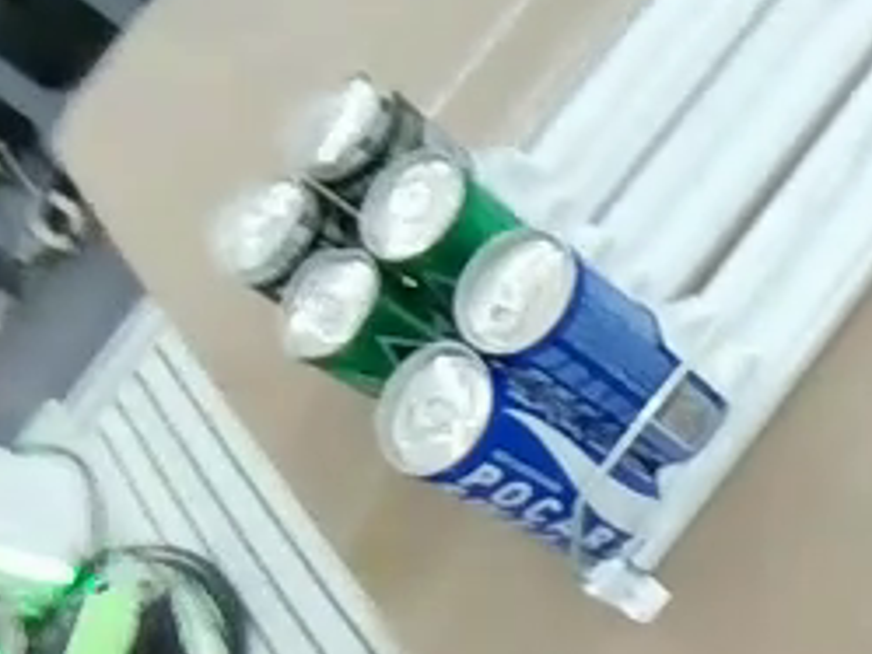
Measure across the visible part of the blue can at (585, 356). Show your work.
Actual size ~ 5.8 cm
Edge pixels: (539, 415), (632, 297)
Size in pixels = sqrt((632 - 539)**2 + (415 - 297)**2) = 150 px
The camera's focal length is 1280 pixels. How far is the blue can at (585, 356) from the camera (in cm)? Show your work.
Distance from the camera = focal length * actual size / size in pixels = 1280 * 5.8 / 150 = 49.5 cm
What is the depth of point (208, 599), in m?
0.864
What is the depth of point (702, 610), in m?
0.531
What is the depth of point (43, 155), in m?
2.584
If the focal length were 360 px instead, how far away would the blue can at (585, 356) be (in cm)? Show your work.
Distance from the camera = focal length * actual size / size in pixels = 360 * 5.8 / 150 = 13.9 cm
